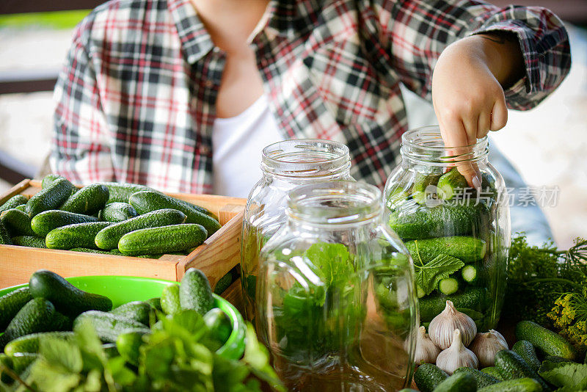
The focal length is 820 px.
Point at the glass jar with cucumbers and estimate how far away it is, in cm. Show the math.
Pixel: (451, 224)
Endpoints: (428, 128), (479, 329)
Apparent size = √((479 − 428)² + (329 − 128)²) = 207 px
Real size ≈ 23.6 cm
Depth = focal length × real size ÷ apparent size = 820 × 23.6 ÷ 207 = 93.5 cm
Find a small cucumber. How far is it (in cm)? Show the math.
Pixel: (137, 224)
Endpoints: (95, 240), (182, 212)
Apparent size = √((182 − 95)² + (240 − 212)²) = 91 px
Real size ≈ 10.8 cm
Depth = focal length × real size ÷ apparent size = 820 × 10.8 ÷ 91 = 97.3 cm
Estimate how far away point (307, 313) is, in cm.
80.3
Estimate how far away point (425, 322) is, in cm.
94.0
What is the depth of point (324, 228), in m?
0.787
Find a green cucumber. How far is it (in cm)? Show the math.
Pixel: (440, 220)
Endpoints: (389, 225), (488, 214)
Apparent size = √((488 − 389)² + (225 − 214)²) = 100 px
Real size ≈ 11.1 cm
Depth = focal length × real size ÷ apparent size = 820 × 11.1 ÷ 100 = 91.0 cm
